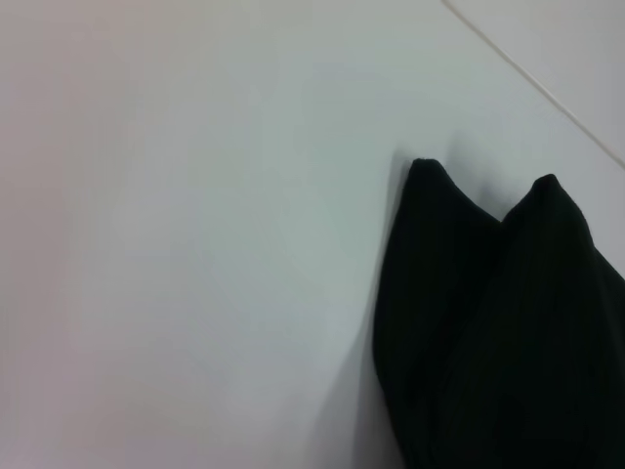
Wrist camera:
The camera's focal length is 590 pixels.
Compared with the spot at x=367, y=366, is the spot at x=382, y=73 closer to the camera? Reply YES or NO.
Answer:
NO
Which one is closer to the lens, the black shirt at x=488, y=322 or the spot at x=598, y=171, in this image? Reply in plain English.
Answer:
The black shirt at x=488, y=322, it seems.
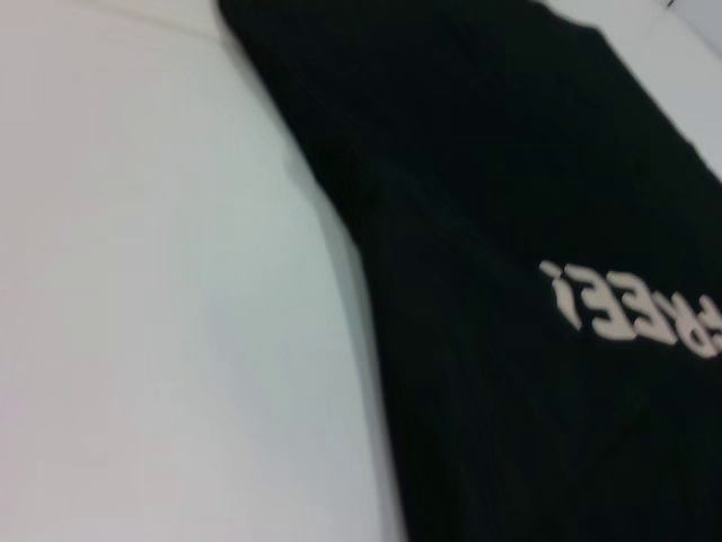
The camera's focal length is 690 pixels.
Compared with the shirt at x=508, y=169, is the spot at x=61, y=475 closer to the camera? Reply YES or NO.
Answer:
YES
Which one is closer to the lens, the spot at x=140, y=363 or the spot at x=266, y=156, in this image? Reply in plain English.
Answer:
The spot at x=140, y=363, it seems.
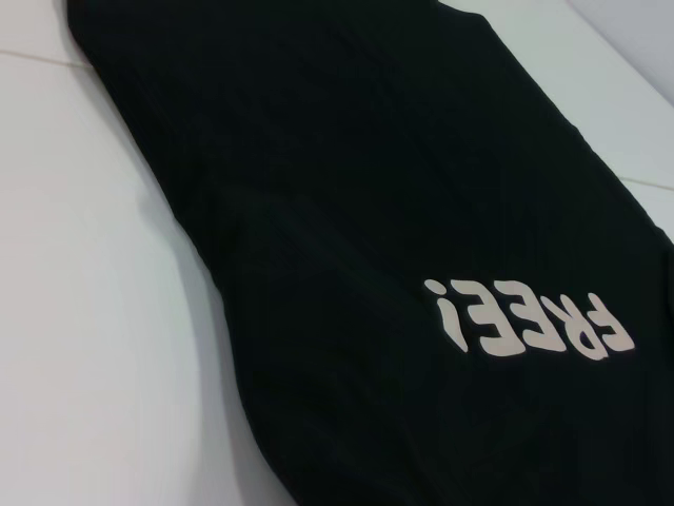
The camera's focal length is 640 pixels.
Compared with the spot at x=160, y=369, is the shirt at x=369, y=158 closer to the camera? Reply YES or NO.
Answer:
NO
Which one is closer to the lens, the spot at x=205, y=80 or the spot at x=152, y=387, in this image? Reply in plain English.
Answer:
The spot at x=152, y=387, it seems.
